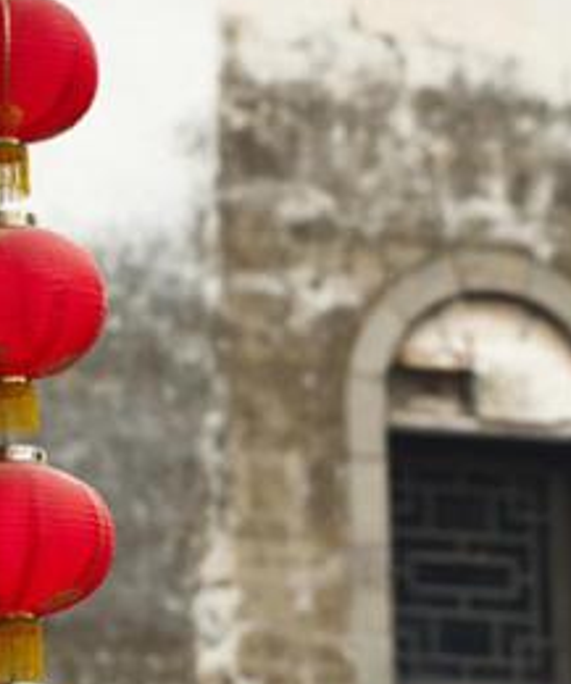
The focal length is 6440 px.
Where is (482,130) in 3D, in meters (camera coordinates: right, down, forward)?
(0.73, -0.78, 23.71)

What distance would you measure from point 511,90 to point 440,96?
280 mm

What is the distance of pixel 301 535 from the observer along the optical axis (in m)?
23.0

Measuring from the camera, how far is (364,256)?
23414mm

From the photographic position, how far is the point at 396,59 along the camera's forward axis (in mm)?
23658

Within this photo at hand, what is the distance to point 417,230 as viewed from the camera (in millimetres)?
23506

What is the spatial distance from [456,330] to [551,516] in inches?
30.5

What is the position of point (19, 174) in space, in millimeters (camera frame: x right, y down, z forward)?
(-579, -364, 14051)

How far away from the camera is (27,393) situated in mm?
13777

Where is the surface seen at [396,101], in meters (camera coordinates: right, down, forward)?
(0.41, -0.88, 23.62)

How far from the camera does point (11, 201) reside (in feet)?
46.1

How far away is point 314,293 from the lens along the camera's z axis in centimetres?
2329

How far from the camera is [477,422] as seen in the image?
2322 cm

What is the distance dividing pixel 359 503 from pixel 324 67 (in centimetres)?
166

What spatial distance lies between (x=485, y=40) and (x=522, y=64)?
164mm

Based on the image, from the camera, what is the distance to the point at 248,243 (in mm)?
23250

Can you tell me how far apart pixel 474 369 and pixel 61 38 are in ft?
31.3

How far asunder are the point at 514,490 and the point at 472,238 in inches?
36.9
